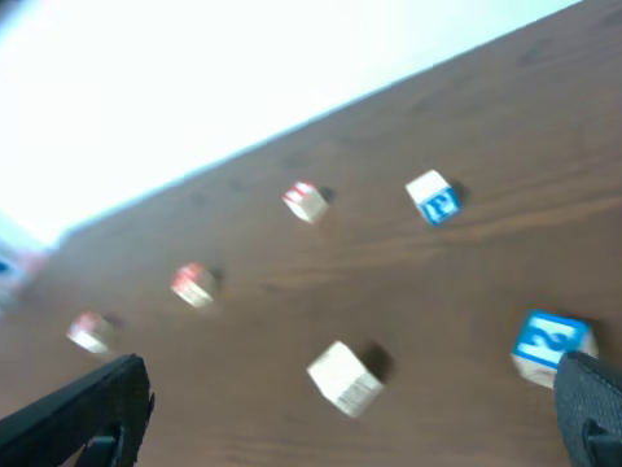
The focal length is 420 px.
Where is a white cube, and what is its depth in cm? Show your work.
Location: (192, 286)
Opposite edges: (177, 270), (213, 299)
Size in pixels = sqrt((213 - 177)^2 + (299 - 270)^2) = 46 px
Physical size: about 5.2 cm
Depth = focal length * physical size / size in pixels = 420 * 5.2 / 46 = 47.5 cm
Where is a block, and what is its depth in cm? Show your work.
Location: (552, 335)
Opposite edges: (543, 384), (567, 319)
Size in pixels = sqrt((567 - 543)^2 + (384 - 319)^2) = 69 px
Physical size: about 3.8 cm
Depth = focal length * physical size / size in pixels = 420 * 3.8 / 69 = 23.1 cm
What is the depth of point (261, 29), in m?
0.600
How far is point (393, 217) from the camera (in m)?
0.402
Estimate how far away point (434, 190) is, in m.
0.352
